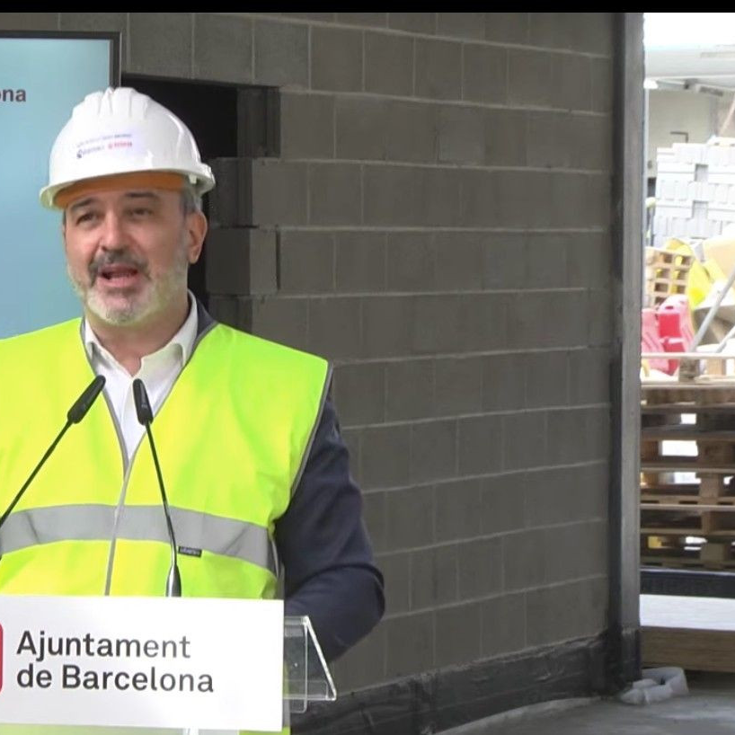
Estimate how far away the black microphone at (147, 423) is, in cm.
337.3
